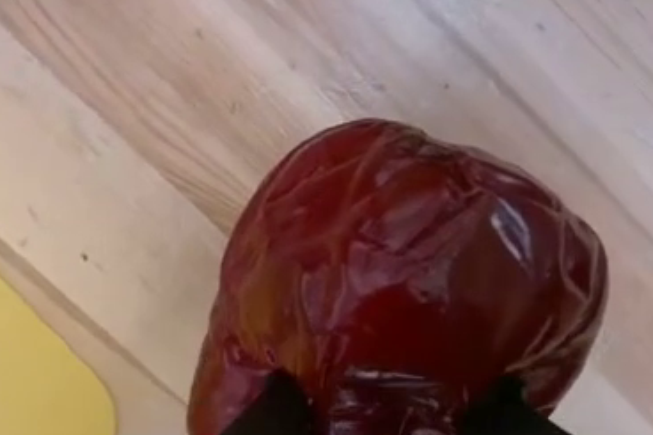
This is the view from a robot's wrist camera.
Query: In the tool frame, what is the left/right and up/down move toward the red pepper at (414,283)? (in cm) Just the number. Count right and down as positive.
Result: [+0.4, -2.7]
Query: Please report the distance between the lens and the red pepper at (414,283). (in cm) Just the number.
Result: 8.8
